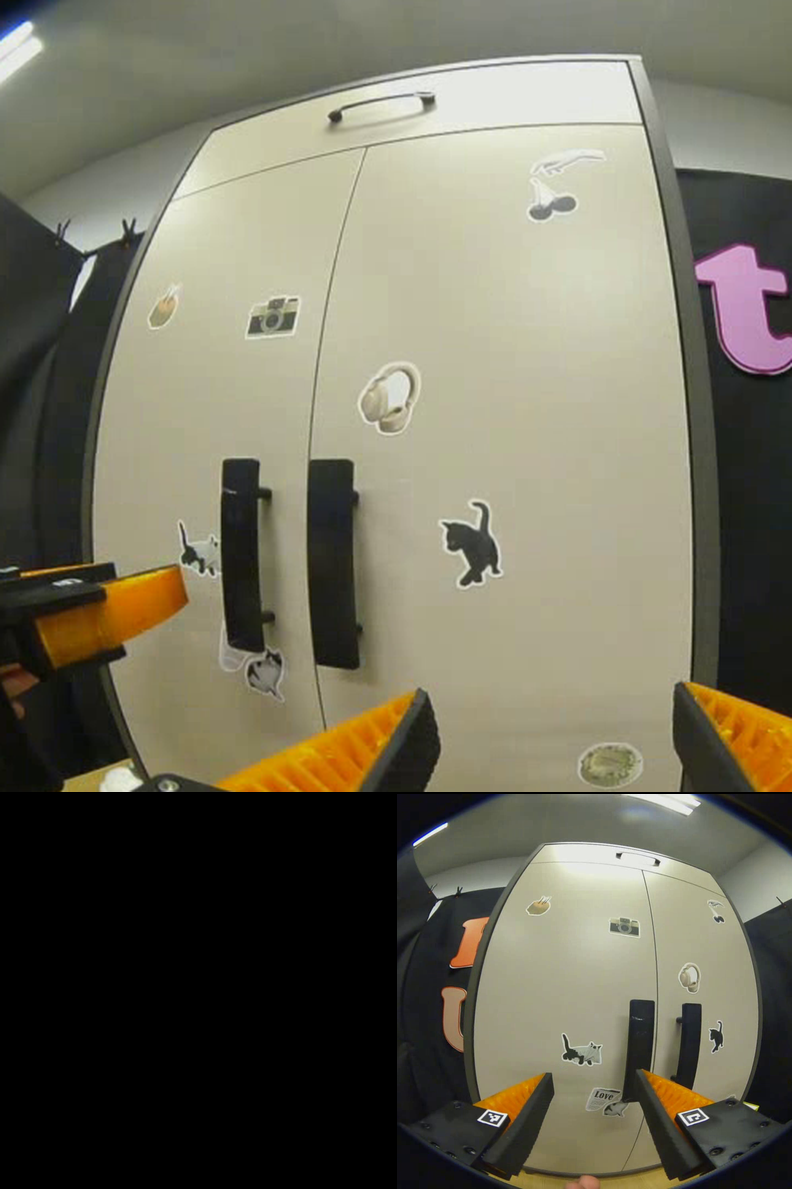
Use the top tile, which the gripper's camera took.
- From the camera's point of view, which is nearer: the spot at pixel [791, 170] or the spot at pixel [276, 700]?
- The spot at pixel [276, 700], I think.
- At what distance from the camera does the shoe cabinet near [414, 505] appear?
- Its depth is about 0.301 m.
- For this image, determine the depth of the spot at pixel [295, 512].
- Its depth is about 0.325 m.
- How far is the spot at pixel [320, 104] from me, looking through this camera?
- Roughly 0.475 m.
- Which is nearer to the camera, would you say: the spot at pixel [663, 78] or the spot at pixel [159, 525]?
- Should be the spot at pixel [159, 525].
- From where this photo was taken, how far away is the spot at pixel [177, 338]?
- Maybe 0.407 m.
